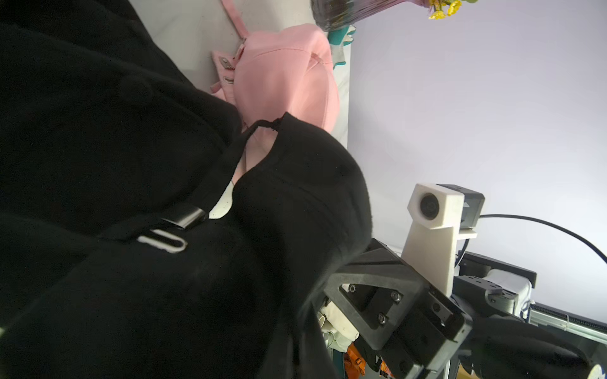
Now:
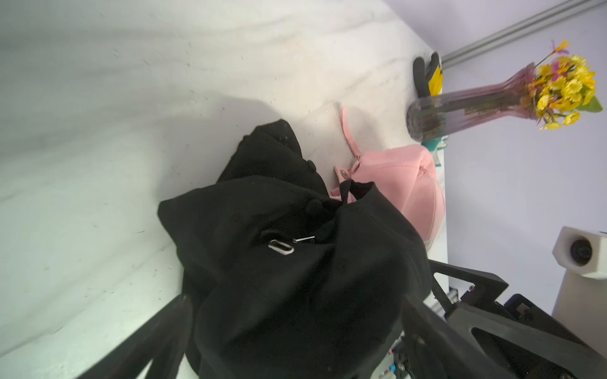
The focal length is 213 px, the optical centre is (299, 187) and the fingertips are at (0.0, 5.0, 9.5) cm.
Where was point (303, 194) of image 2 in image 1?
[102, 64]
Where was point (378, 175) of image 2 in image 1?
[264, 61]
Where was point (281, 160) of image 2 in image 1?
[61, 11]
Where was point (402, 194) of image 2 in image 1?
[290, 87]
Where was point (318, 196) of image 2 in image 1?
[146, 73]
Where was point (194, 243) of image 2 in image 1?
out of view
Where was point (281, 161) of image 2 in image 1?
[60, 11]
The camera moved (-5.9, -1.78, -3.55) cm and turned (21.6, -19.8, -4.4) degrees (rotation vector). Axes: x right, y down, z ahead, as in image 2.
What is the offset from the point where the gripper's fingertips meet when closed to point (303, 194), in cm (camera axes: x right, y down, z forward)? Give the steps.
In image 1: (102, 64)
Lens distortion: small
Without the rotation = (102, 64) rotated by (-21.6, 19.8, 4.4) degrees = (227, 161)
Disparity in x = 227 − 303 = -76 px
Pixels from centre = 227 − 299 = -72 px
Depth = (focal length × move right − pixels from centre × move ahead) ÷ disparity = (213 × (-5.9) − (-72) × (-3.55)) ÷ (-76) = (-1256.7 − 255.6) ÷ (-76) = -1512.3 ÷ (-76) = 19.9 cm
Right of the camera = (x − centre x) × depth ÷ focal length = (303 − 299) × 19.9 ÷ 213 = 0.4 cm
Down from the camera = (y − centre y) × depth ÷ focal length = (194 − 187) × 19.9 ÷ 213 = 0.7 cm
From the fingertips = (right, down, depth) − fingertips = (0.4, 0.7, 19.9) − (0.0, 5.0, 9.5) = (0.4, -4.3, 10.4) cm
Between the fingers? no
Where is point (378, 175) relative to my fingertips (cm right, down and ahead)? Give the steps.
In image 1: (264, 61)
Lens distortion: small
Without the rotation = (264, 61) rotated by (-21.6, 19.8, 4.4) degrees = (345, 154)
Disparity in x = 345 − 378 = -33 px
Pixels from centre = 345 − 299 = 46 px
Depth = (focal length × move right − pixels from centre × move ahead) ÷ disparity = (213 × (-5.9) − 46 × (-3.55)) ÷ (-33) = (-1256.7 − (-163.3)) ÷ (-33) = -1093.4 ÷ (-33) = 33.1 cm
Right of the camera ≈ 12.3 cm
Down from the camera ≈ -1.7 cm
From the fingertips = (right, down, depth) − fingertips = (12.3, -1.7, 33.1) − (0.0, 5.0, 9.5) = (12.3, -6.7, 23.6) cm
Between the fingers? no
